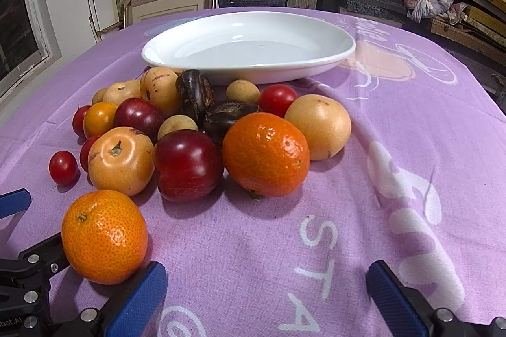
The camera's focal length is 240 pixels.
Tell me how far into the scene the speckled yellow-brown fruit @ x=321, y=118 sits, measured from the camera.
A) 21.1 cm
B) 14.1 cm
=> B
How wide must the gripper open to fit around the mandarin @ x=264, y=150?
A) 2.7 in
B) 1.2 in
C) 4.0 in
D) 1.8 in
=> D
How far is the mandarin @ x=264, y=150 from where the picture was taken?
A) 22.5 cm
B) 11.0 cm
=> B
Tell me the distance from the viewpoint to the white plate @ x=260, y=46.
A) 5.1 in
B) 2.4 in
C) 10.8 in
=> C
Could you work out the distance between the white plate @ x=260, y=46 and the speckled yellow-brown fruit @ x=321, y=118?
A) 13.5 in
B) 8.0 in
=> B
